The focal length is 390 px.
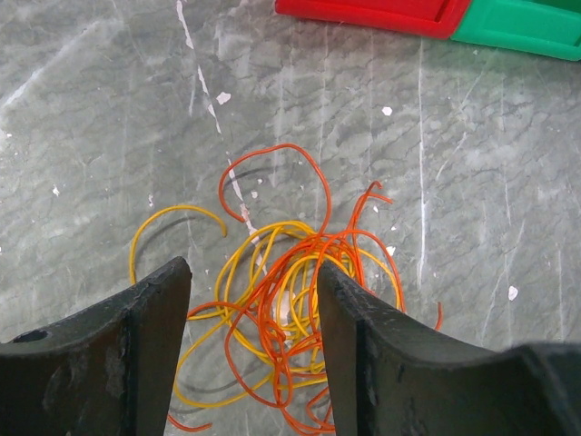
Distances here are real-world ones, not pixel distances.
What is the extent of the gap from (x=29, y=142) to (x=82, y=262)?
0.067 meters

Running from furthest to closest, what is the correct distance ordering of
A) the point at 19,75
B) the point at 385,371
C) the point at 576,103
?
the point at 576,103
the point at 19,75
the point at 385,371

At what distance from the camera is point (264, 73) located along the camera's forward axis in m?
0.242

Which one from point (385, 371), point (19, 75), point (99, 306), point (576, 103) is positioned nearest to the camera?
point (385, 371)

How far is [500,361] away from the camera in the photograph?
40mm

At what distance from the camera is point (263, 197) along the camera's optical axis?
23.3 centimetres

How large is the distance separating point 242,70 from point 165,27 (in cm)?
5.0

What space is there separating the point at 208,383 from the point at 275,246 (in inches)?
3.31

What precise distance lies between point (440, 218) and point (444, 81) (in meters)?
0.101

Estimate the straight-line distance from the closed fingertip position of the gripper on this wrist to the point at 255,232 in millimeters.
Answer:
62

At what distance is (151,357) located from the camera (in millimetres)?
98

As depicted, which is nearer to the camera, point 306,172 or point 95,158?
point 95,158

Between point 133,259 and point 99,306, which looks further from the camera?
point 133,259

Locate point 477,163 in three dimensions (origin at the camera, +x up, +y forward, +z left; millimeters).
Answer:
(39, 292, -135)

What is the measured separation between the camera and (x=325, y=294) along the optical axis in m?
0.128

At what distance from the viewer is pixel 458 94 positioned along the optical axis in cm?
29.4

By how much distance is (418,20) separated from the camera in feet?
0.809

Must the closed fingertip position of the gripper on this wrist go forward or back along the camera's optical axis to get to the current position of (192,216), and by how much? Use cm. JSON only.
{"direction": "forward", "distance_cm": 6.8}

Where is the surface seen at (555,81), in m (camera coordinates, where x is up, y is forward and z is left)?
(0.112, 0.332, -0.217)

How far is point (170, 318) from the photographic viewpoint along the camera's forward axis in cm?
11.7

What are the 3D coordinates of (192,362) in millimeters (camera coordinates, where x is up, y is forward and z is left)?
(-78, 208, 53)

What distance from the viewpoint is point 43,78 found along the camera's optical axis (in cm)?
19.7

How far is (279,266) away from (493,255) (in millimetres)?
167

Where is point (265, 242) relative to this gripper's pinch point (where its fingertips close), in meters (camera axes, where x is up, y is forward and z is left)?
(0.004, 0.081, 0.000)

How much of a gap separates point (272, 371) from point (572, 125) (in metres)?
0.311

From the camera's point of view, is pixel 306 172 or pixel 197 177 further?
pixel 306 172

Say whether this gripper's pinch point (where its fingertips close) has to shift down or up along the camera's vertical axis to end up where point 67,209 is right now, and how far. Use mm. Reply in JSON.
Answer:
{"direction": "up", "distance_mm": 23}
